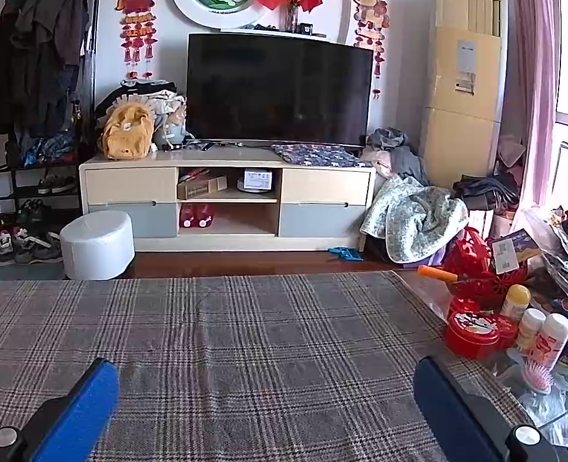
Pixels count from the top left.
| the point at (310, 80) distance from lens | 196.8 cm. |
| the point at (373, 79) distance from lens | 214.8 cm. |
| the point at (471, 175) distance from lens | 192.0 cm. |
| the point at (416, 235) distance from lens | 180.4 cm. |
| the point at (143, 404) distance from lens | 41.8 cm. |
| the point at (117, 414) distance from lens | 39.1 cm. |
